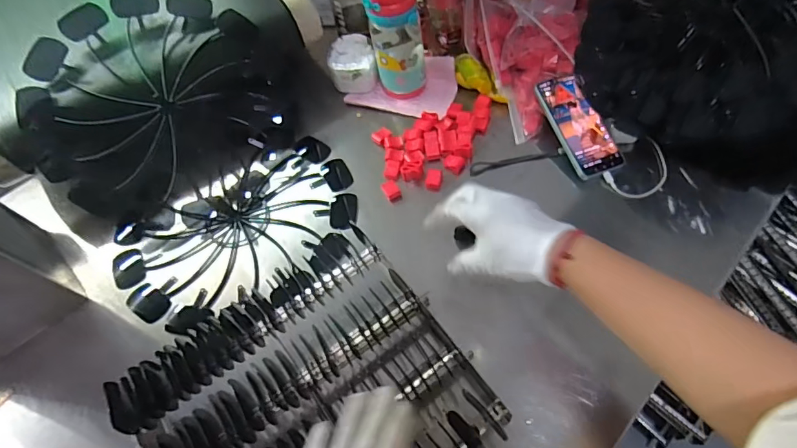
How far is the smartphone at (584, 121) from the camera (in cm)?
66.2
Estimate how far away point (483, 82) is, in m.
0.722
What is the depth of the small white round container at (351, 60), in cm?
75.8
